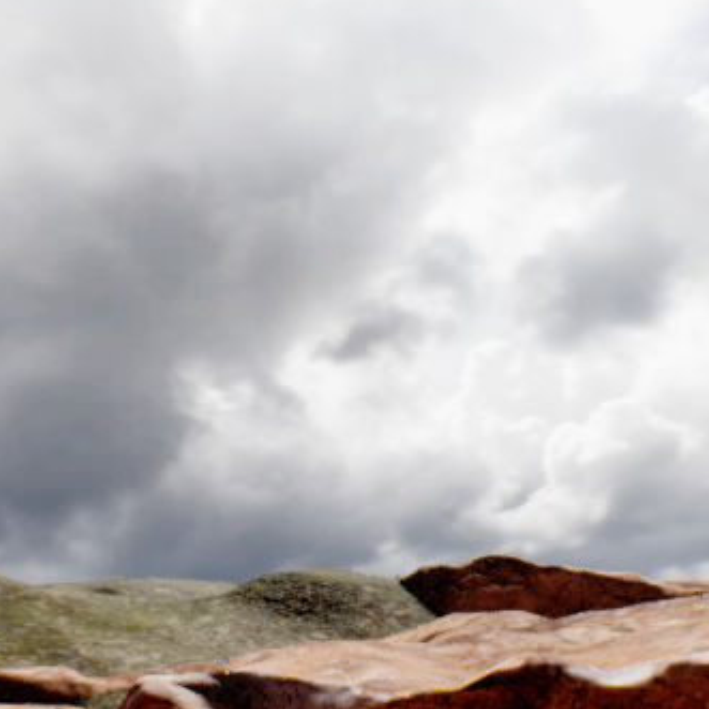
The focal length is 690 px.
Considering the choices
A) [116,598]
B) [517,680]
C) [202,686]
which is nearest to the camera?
[517,680]

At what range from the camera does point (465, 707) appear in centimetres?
1651

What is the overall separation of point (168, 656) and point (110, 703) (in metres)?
9.91

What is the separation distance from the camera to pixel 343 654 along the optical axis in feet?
69.8

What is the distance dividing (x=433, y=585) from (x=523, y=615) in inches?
1511

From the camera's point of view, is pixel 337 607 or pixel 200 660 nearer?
pixel 200 660

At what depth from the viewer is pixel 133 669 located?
3901cm

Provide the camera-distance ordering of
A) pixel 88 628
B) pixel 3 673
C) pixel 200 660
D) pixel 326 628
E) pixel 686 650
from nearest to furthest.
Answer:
pixel 686 650
pixel 3 673
pixel 200 660
pixel 88 628
pixel 326 628

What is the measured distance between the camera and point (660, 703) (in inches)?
591

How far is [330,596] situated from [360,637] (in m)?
7.17

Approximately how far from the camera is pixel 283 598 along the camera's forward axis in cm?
6082

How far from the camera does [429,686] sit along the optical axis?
18.6m

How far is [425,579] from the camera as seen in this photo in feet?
215

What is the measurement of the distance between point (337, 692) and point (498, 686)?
168 inches

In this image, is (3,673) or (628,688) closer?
(628,688)

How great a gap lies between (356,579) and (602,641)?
46.0 meters

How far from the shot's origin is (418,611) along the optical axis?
60588mm

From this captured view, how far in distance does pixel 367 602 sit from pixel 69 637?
24110mm

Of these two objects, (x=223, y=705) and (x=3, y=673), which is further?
(x=3, y=673)

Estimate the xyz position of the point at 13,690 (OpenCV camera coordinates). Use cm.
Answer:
(-1650, 1627, 3256)

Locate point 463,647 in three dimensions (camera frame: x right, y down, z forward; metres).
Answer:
(3.93, 10.74, 25.21)

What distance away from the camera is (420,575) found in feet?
217

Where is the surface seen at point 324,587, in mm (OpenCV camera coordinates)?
(-2828, 20989, 61384)
